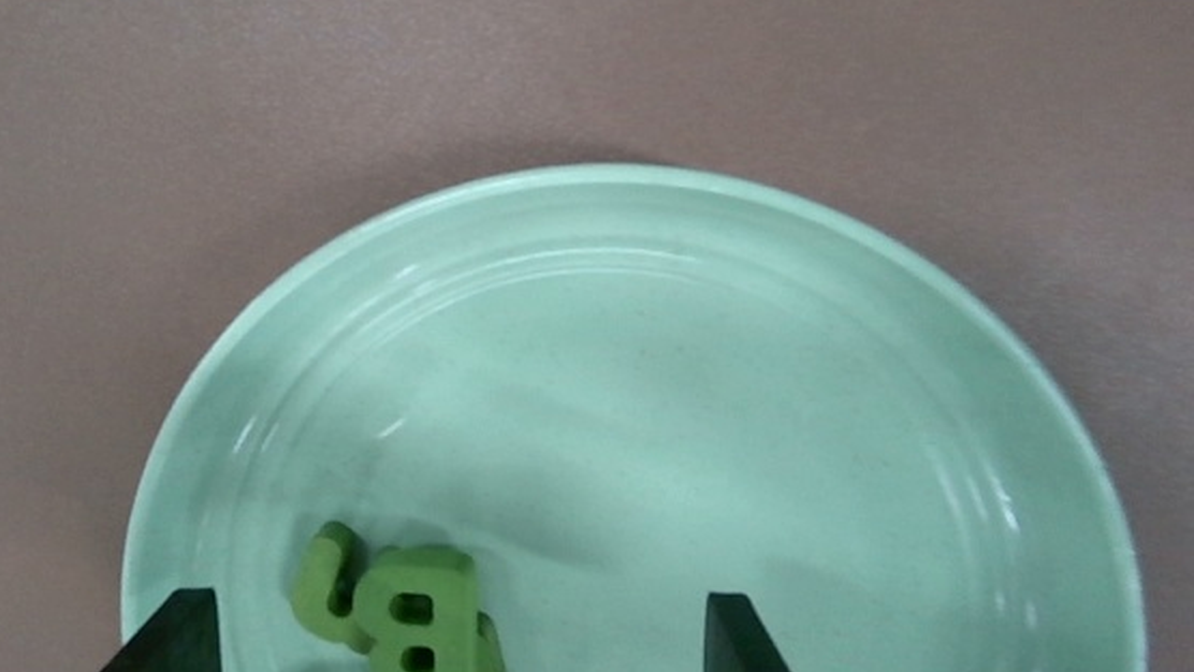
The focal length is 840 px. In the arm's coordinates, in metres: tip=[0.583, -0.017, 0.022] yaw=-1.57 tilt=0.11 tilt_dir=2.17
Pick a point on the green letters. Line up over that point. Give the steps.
Green letters: at (404, 658)
Where the gripper would land: (468, 615)
Offset right in the picture ≈ -0.015 m
Offset up in the picture ≈ -0.011 m
Picture right, in the arm's axes = (cos(yaw), sin(yaw)) = (cos(-1.57), sin(-1.57)) = (0.001, -1.000)
Picture up, in the arm's axes = (-sin(yaw), cos(yaw)) = (1.000, 0.001)
Move = offset right × picture right + offset up × picture up = -0.015 × (0.001, -1.000) + (-0.011) × (1.000, 0.001) = (-0.011, 0.015) m
New position = tip + move = (0.583, -0.017) + (-0.011, 0.015) = (0.572, -0.002) m
Distance to move = √((-0.011)² + 0.015²) = 0.019 m
Lined up already (within 0.02 m)? 0.019 < 0.02, so yes
